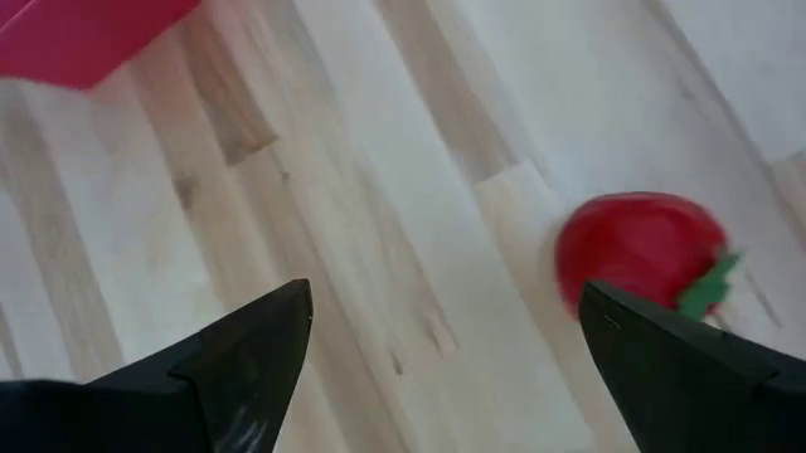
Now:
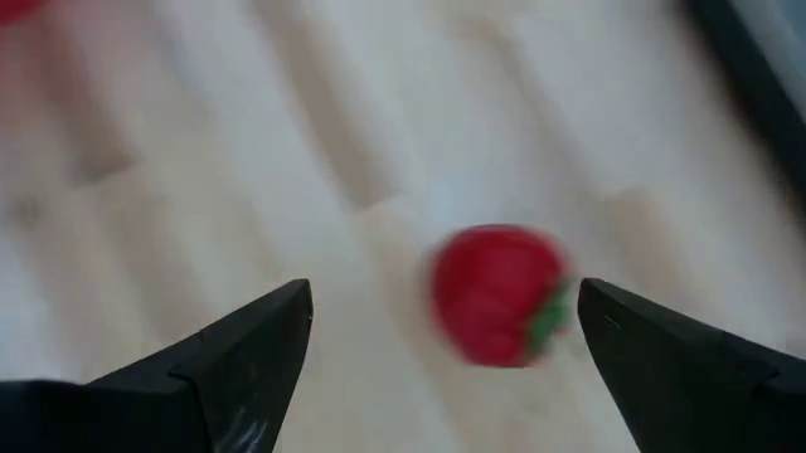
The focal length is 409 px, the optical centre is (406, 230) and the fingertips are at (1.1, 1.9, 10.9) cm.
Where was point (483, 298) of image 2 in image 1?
[622, 273]
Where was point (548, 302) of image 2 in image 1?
[706, 276]
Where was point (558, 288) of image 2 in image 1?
[720, 261]
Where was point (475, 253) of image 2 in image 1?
[609, 222]
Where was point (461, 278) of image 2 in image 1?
[593, 251]
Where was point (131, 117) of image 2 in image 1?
[269, 98]
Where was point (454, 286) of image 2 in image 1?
[585, 259]
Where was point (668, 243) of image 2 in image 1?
out of view
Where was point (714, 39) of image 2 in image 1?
out of view
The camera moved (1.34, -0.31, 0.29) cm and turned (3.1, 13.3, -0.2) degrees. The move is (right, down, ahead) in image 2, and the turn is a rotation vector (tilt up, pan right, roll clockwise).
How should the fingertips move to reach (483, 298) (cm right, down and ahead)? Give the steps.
In image 1: (622, 273)
Lens distortion: small
Corrected for the turn = (622, 273) rotated by (-3.1, -13.3, 0.2) degrees = (513, 291)
Disparity in x = 513 - 483 = 30 px
Pixels from centre = 513 - 406 = 107 px
Depth = (focal length · move right - pixels from centre · move ahead) / disparity = (409 · 1.34 - 107 · 0.29) / 30 = (548.06 - 31.03) / 30 = 517.03 / 30 = 17.2 cm
Right of the camera = (x - centre x) · depth / focal length = (483 - 406) · 17.2 / 409 = 3.2 cm
Down from the camera = (y - centre y) · depth / focal length = (298 - 230) · 17.2 / 409 = 2.9 cm
From the fingertips = (right, down, depth) - fingertips = (3.2, 2.9, 17.2) - (1.1, 1.9, 10.9) = (2.1, 1.0, 6.3) cm
Between the fingers? no
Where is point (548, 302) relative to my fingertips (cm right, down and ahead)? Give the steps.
In image 1: (706, 276)
Lens distortion: small, but there's too little parallax to triangulate reliably
Depth ≈ 16.3 cm
Right of the camera = (x - centre x) · depth / focal length = (548 - 406) · 16.3 / 409 = 5.7 cm
Down from the camera = (y - centre y) · depth / focal length = (302 - 230) · 16.3 / 409 = 2.9 cm
From the fingertips = (right, down, depth) - fingertips = (5.7, 2.9, 16.3) - (1.1, 1.9, 10.9) = (4.6, 1.0, 5.4) cm
Between the fingers? no
